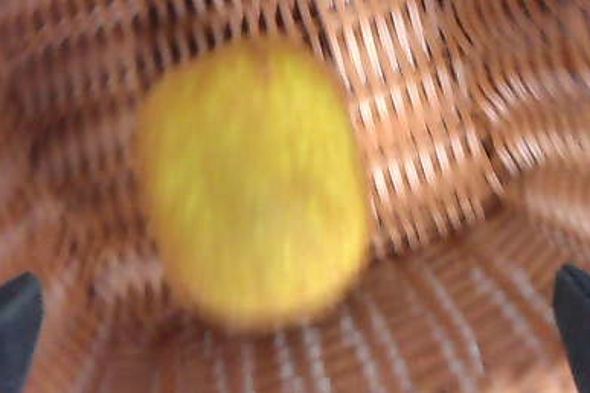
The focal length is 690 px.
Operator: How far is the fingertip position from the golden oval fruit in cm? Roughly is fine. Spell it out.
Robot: Five centimetres.
